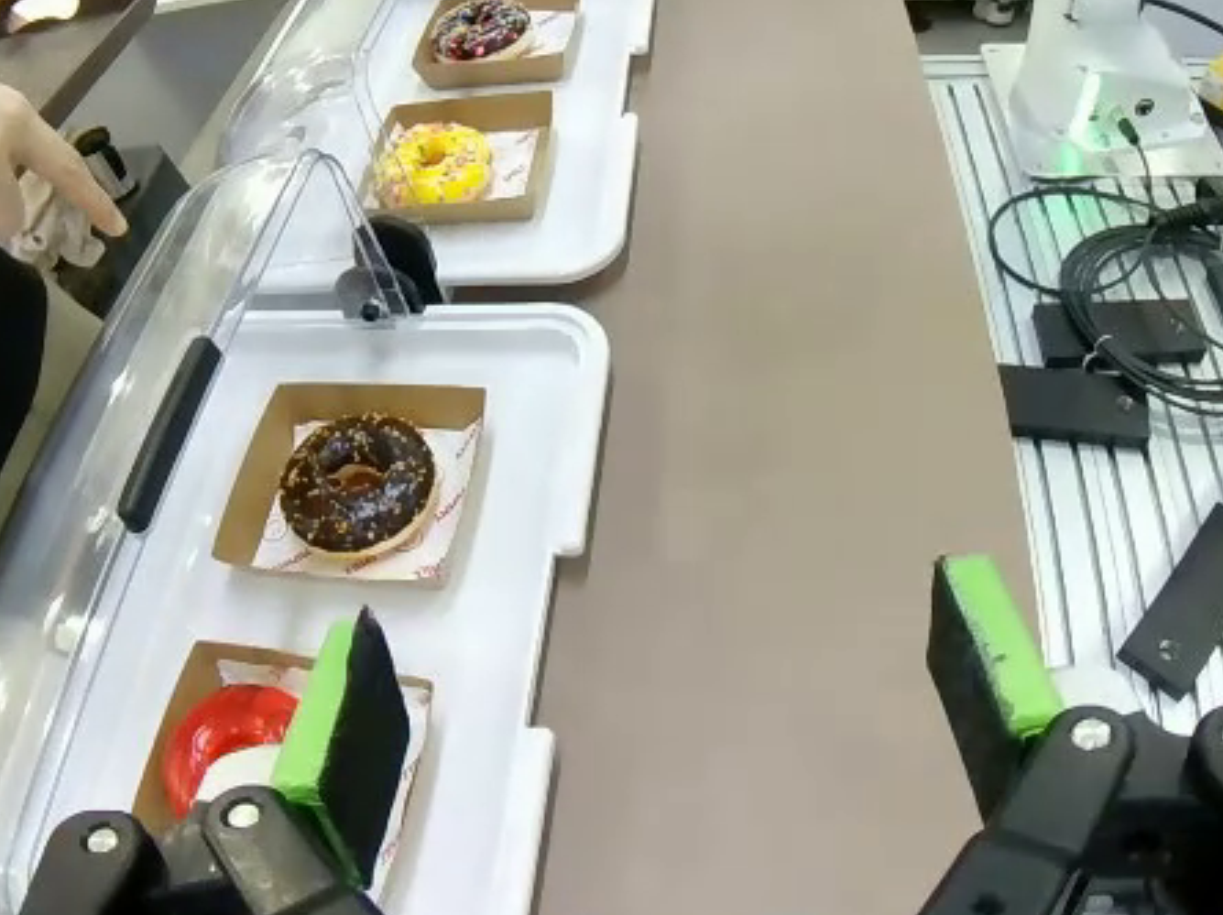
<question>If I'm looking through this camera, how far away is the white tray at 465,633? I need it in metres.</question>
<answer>0.497</answer>
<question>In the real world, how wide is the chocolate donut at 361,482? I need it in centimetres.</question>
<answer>9.2</answer>
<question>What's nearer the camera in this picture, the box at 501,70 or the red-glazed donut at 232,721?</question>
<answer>red-glazed donut</answer>
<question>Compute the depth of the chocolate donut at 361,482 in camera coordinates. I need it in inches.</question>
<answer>22.1</answer>
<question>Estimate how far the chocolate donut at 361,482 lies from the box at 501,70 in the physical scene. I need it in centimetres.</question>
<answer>44.1</answer>
